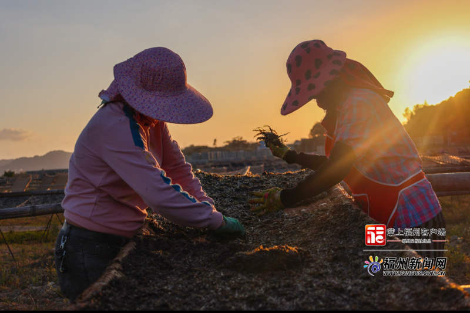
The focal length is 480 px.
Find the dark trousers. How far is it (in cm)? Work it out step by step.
Location: (83, 257)
Opposite edges: (60, 285), (103, 233)
Apparent size = sqrt((103 - 60)**2 + (285 - 233)**2) = 67 px
Real size ~ 24.0 cm
Depth = focal length * real size / apparent size = 480 * 24.0 / 67 = 171.9 cm
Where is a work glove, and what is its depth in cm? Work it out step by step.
Location: (267, 201)
Opposite edges: (248, 202), (280, 197)
Apparent size = sqrt((280 - 248)**2 + (202 - 197)**2) = 32 px
Real size ~ 13.7 cm
Depth = focal length * real size / apparent size = 480 * 13.7 / 32 = 205.5 cm
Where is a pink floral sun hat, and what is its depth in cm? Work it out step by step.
Location: (158, 88)
Opposite edges: (114, 67), (212, 113)
Apparent size = sqrt((212 - 114)**2 + (113 - 67)**2) = 108 px
Real size ~ 37.4 cm
Depth = focal length * real size / apparent size = 480 * 37.4 / 108 = 166.2 cm
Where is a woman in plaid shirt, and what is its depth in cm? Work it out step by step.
Location: (355, 145)
Opposite edges: (292, 52), (431, 256)
Apparent size = sqrt((431 - 292)**2 + (256 - 52)**2) = 247 px
Real size ~ 89.1 cm
Depth = focal length * real size / apparent size = 480 * 89.1 / 247 = 173.1 cm
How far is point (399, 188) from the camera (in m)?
1.698
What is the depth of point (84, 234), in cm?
167.2
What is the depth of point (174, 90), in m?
1.686
